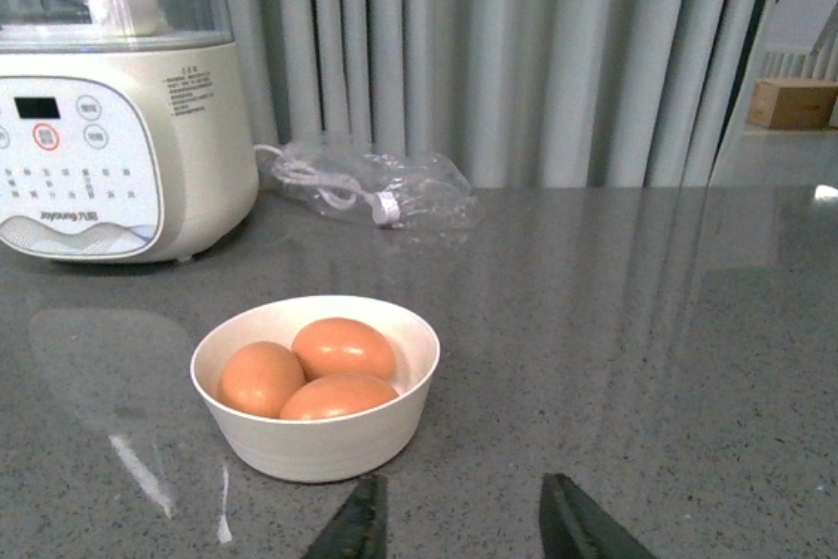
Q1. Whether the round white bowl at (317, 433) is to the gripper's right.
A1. Nope

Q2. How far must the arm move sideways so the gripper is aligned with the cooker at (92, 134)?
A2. Left: 22.9 cm

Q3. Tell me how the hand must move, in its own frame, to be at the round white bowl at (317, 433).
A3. Left: 4.3 cm; down: 7.7 cm; forward: 11.6 cm

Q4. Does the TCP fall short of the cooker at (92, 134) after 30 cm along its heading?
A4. Yep

